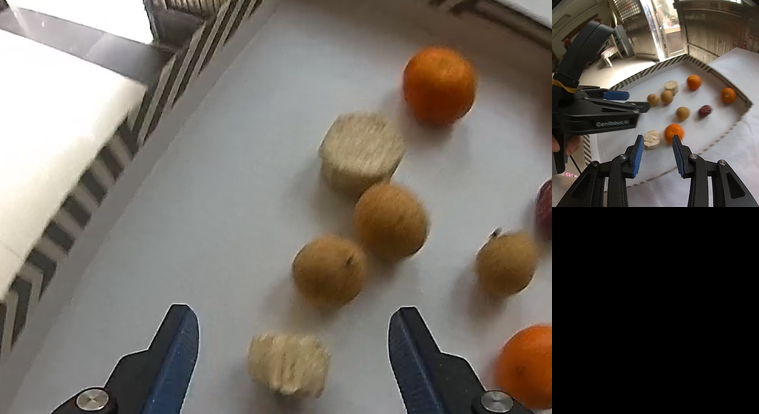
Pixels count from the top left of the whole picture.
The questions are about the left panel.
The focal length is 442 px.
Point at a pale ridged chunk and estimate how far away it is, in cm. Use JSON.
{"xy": [288, 362], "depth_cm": 12.7}
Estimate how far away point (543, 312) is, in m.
0.16
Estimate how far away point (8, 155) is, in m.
1.09
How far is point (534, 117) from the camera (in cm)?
19.6
